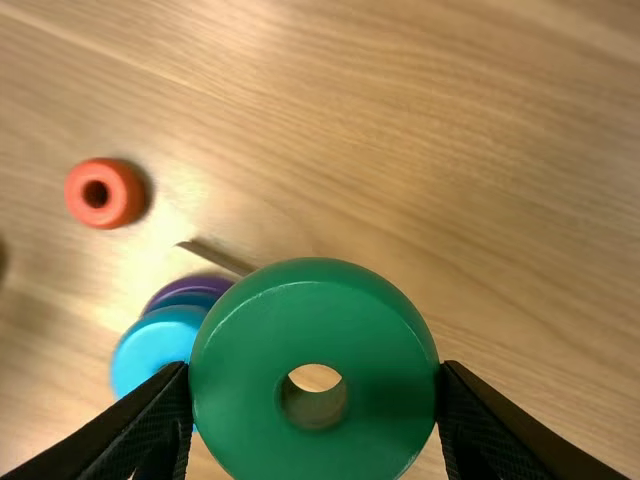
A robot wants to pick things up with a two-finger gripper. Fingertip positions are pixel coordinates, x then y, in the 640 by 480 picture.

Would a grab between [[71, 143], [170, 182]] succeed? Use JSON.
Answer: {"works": false, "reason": "slips"}

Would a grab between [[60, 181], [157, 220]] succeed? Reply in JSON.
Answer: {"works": true}

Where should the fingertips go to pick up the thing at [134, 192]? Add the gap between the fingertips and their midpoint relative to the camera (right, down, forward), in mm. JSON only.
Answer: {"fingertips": [[105, 142], [117, 245]], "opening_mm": 64, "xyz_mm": [-127, -29, 243]}

